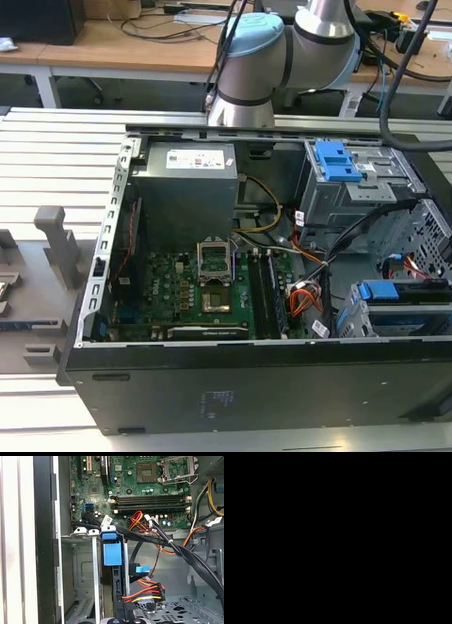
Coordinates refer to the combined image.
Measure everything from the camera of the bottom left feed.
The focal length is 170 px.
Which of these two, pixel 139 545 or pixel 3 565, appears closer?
pixel 139 545

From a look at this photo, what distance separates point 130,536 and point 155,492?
0.130m

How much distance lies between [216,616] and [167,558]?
5.37 inches

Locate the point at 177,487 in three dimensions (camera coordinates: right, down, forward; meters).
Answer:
(0.135, -0.110, 0.354)

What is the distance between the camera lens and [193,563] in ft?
0.811

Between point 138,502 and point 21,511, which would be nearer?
point 138,502

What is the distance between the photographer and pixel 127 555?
0.215 meters

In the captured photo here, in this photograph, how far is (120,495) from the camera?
1.161 ft

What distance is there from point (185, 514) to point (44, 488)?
276 millimetres

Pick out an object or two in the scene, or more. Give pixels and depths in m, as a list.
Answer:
- blue flat connector [141, 569]: 0.187 m
- disk [118, 577]: 0.208 m

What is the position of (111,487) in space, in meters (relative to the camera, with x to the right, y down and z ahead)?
(-0.001, -0.109, 0.355)

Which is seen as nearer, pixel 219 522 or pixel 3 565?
pixel 219 522

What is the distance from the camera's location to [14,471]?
377 mm

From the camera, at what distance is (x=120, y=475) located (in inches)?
14.06

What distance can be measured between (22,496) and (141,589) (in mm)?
327

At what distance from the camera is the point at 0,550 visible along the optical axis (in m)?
0.367

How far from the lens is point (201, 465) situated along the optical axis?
1.041 ft

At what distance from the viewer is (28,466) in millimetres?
378
